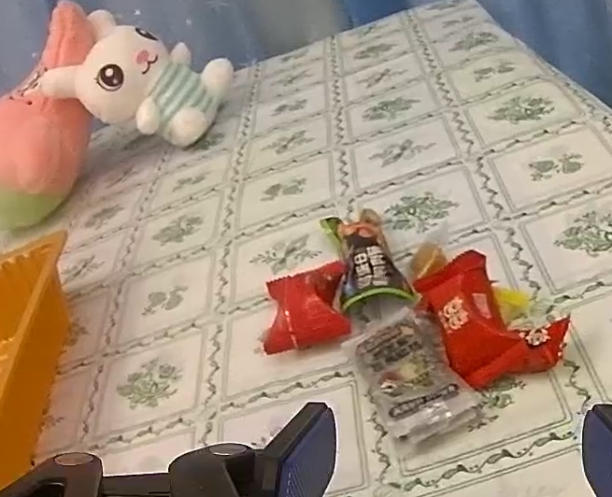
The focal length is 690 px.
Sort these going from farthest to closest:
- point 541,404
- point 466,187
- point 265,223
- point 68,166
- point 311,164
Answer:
point 68,166 → point 311,164 → point 265,223 → point 466,187 → point 541,404

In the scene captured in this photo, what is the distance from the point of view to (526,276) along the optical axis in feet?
1.298

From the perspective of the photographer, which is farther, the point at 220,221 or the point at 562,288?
the point at 220,221

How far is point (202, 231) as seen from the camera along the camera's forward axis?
0.584 meters

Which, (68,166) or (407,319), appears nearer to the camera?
(407,319)

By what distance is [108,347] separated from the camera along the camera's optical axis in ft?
1.683

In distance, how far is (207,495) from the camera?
0.085m

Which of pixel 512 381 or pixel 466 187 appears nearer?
pixel 512 381

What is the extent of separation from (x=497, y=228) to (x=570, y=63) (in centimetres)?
61.3

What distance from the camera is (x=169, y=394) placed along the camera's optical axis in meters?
0.439

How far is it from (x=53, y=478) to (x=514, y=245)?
1.223 ft

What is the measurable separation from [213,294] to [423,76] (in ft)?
1.031

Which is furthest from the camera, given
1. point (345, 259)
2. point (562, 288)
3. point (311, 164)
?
point (311, 164)

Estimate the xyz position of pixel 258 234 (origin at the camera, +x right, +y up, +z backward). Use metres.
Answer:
(-0.037, 0.011, -0.547)

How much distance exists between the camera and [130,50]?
716 millimetres

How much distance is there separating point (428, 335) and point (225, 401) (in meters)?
0.130

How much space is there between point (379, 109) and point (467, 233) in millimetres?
233

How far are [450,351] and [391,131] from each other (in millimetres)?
294

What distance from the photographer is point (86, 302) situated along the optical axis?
575mm

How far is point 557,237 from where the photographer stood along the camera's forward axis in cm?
41.0

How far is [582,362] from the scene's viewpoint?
32.8 centimetres

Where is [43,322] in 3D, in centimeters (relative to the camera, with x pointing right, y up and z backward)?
(-20.0, -5.4, -49.9)

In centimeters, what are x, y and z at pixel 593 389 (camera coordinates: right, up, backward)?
(13.7, -6.9, -31.2)
